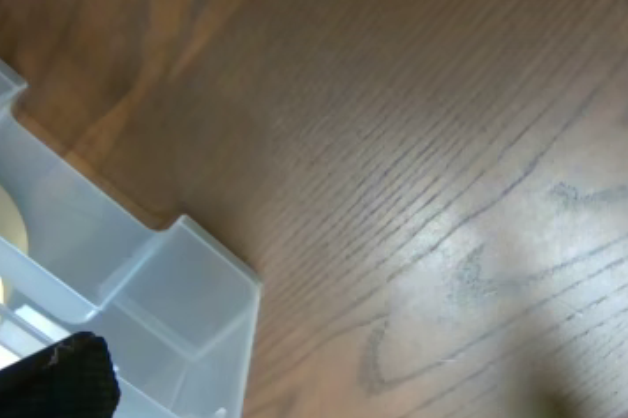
**how much to nudge the hand left or right for the container @ (120, 279)
(Unit: inches)**
6.1 inches left.

**What forward advance puts the fingertips level with the container @ (120, 279)? (Unit: inches)**
Around 8.2 inches.

